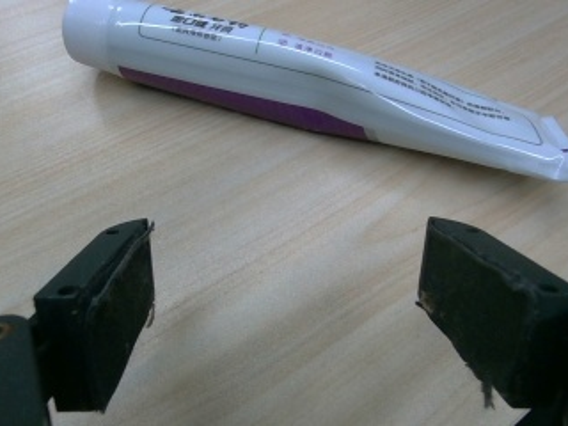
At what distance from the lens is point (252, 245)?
5.27 inches

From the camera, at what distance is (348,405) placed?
11.3 centimetres

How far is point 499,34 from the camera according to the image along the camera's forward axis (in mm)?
200

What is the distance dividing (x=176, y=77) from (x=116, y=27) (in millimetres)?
28

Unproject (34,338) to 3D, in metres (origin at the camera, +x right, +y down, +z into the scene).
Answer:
(-0.040, 0.020, 0.059)

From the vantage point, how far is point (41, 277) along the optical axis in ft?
0.395

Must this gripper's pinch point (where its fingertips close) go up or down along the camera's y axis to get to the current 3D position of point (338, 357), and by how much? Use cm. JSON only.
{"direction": "down", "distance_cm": 3.7}

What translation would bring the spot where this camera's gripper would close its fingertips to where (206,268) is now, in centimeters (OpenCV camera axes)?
(-2.8, 1.1, 1.4)

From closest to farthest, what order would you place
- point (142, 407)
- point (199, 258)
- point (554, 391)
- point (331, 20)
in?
point (554, 391)
point (142, 407)
point (199, 258)
point (331, 20)

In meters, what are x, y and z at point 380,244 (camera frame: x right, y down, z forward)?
(0.034, 0.011, 0.139)

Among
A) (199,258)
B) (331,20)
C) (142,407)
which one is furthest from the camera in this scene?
(331,20)

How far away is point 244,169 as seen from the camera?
14.8 centimetres

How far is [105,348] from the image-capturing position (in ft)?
0.217

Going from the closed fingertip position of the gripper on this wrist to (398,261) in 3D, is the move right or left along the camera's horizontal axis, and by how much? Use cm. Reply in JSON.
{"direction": "right", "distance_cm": 3.8}

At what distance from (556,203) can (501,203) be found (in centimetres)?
2.2

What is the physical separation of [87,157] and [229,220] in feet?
0.202

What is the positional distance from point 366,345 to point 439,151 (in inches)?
3.00

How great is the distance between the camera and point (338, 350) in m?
0.120

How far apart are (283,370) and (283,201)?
0.191 ft

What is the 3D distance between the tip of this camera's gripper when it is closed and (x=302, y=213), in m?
0.029

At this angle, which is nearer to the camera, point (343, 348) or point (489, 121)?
point (343, 348)

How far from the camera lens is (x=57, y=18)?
7.03 inches

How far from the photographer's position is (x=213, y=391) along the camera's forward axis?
0.111 m

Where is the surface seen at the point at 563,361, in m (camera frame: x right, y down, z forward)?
(0.047, 0.025, 0.067)

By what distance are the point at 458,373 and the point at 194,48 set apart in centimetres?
14.1

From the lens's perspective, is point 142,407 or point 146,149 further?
point 146,149
